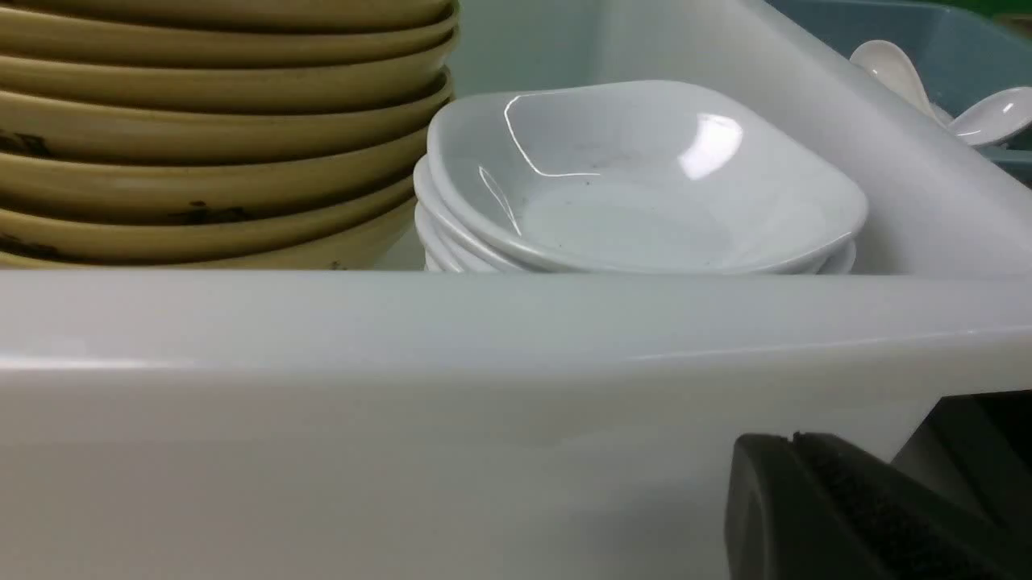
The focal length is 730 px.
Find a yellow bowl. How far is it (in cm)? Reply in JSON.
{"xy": [339, 87], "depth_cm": 25.0}
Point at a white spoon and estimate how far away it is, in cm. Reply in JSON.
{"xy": [997, 118], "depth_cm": 47.6}
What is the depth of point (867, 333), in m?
0.127
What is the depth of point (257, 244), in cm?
25.6
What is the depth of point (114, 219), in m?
0.242
